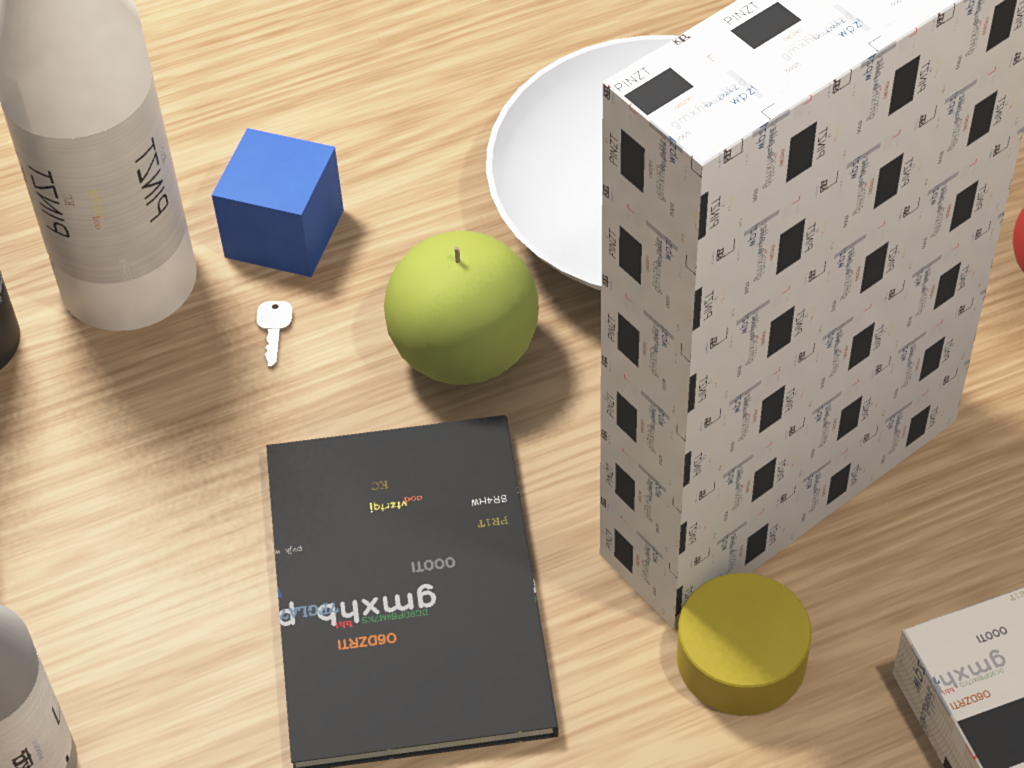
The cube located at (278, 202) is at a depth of 1.136 m.
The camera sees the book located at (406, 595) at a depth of 1.033 m.
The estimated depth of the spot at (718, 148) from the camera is 0.772 m.
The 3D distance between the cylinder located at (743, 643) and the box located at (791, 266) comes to 0.211 m.
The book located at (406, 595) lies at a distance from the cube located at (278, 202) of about 0.236 m.
